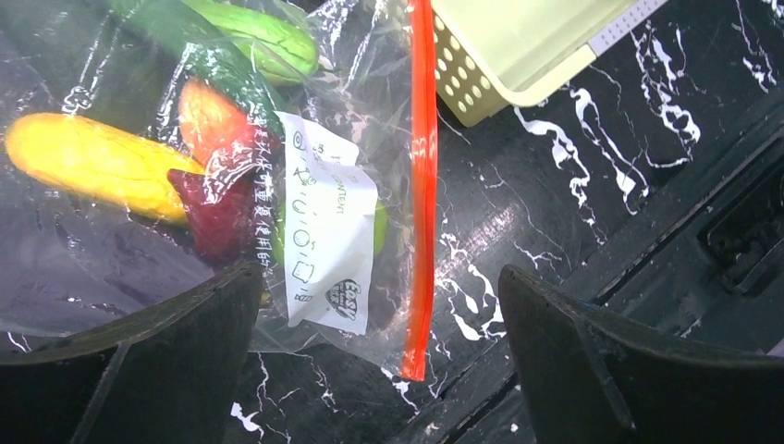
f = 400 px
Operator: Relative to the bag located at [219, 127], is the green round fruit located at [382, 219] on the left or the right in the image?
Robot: right
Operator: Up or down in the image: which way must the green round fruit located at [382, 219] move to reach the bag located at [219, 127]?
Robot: up
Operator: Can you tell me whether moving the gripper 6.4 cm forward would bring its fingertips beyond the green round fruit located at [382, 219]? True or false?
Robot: True
